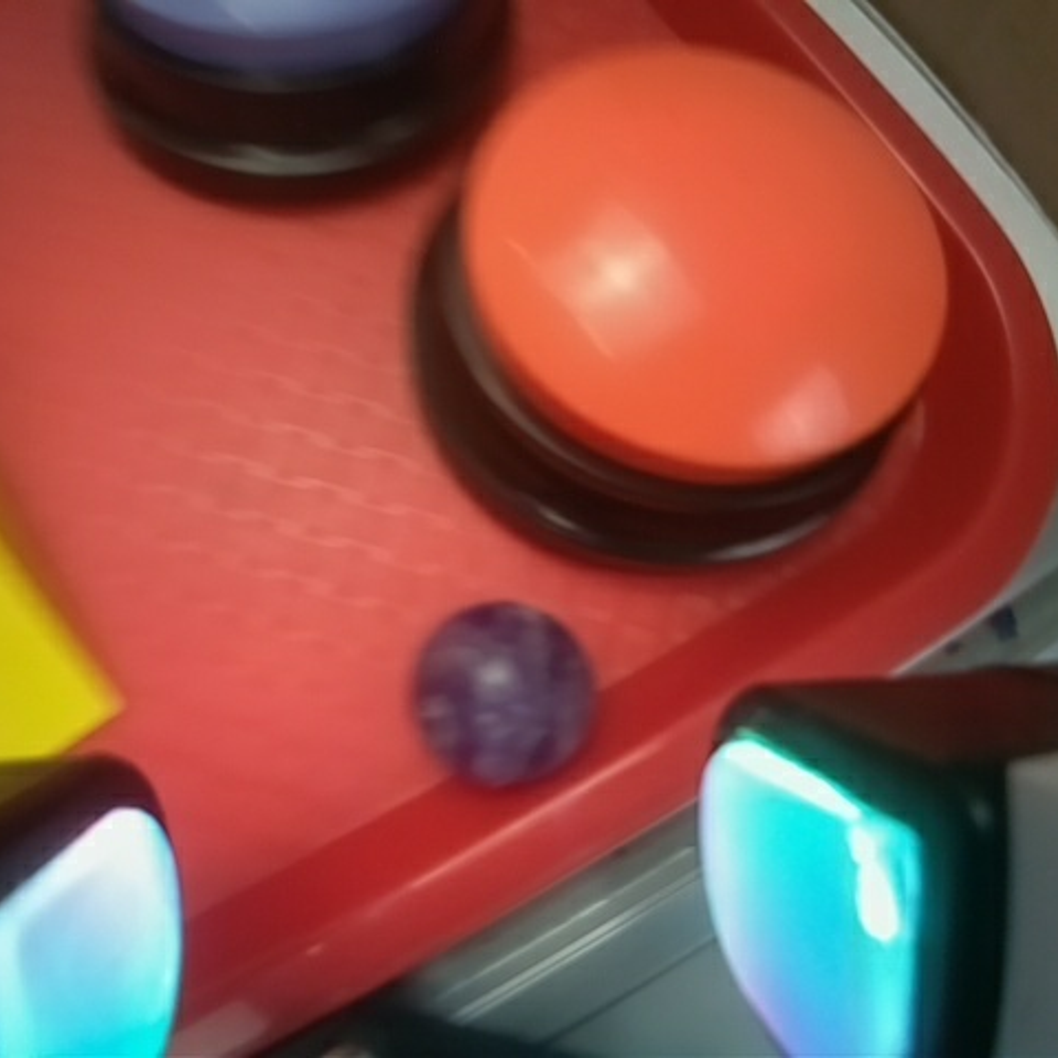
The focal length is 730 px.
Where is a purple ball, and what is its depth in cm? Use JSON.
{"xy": [505, 695], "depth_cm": 9.7}
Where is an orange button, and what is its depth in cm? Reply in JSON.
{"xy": [704, 256], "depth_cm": 10.0}
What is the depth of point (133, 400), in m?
0.130
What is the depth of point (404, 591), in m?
0.123
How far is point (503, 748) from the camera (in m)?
0.098
